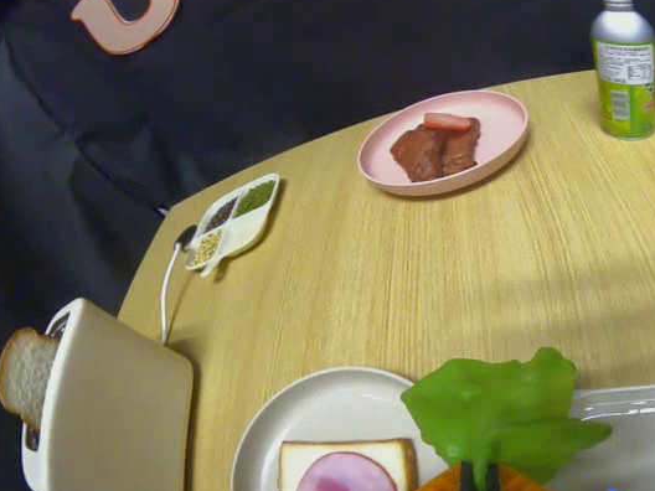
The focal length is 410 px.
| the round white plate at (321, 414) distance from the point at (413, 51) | 60.5 centimetres |
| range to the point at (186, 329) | 49.9 centimetres |
